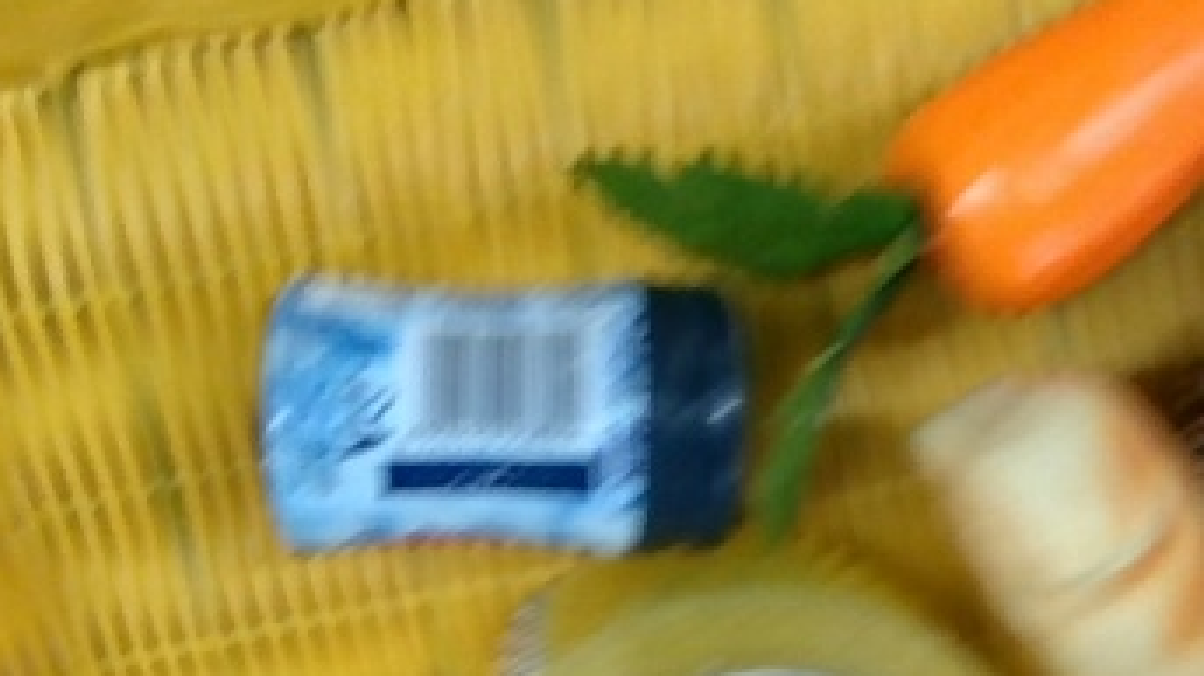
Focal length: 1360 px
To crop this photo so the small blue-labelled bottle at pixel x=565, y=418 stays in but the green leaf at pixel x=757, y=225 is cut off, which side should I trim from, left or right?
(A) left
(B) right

B

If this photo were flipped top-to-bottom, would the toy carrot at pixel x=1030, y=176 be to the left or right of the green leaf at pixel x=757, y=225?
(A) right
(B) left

A

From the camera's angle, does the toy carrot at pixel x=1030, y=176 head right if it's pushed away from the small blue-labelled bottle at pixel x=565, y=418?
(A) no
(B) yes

B

